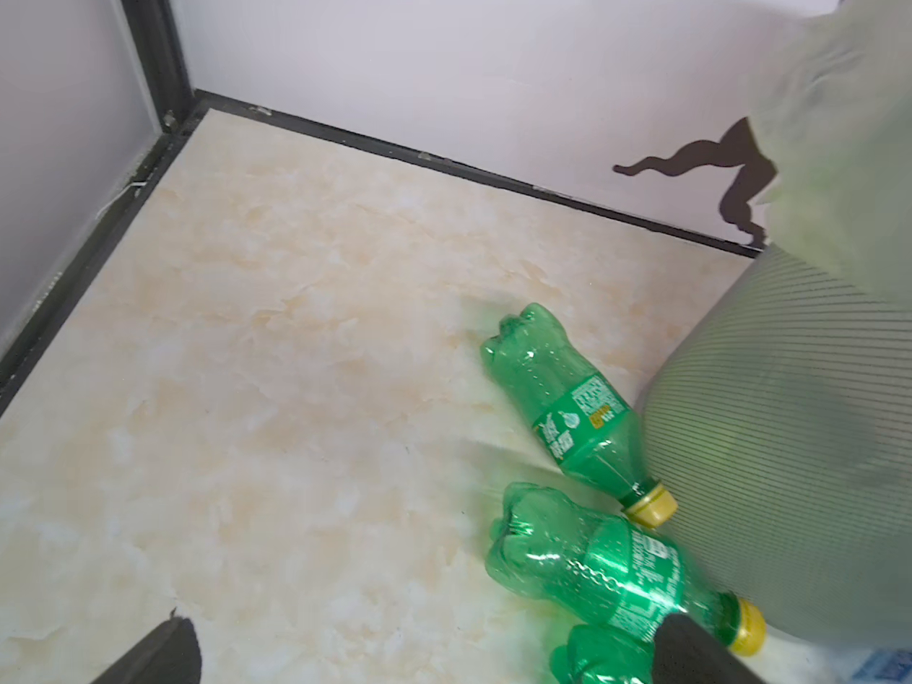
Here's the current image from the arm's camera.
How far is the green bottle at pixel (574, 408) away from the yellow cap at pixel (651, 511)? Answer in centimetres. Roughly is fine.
8 cm
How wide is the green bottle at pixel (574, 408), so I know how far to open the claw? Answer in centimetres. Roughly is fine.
6 cm
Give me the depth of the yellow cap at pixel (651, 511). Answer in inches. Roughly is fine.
12 in
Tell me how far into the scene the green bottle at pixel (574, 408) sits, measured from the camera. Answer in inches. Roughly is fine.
12 in
